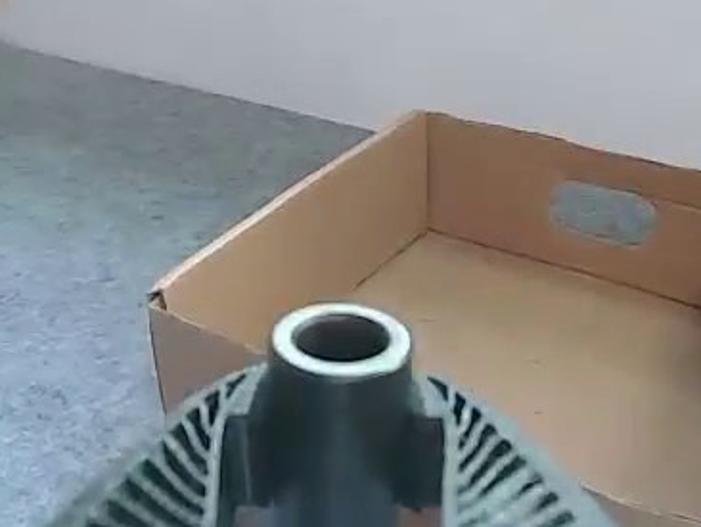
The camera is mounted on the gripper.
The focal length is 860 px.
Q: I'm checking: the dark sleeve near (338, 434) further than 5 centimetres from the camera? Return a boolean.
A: True
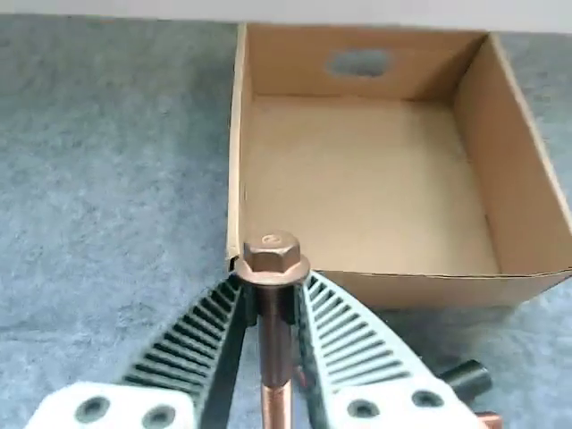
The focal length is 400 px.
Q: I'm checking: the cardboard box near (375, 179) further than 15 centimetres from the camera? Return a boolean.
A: True
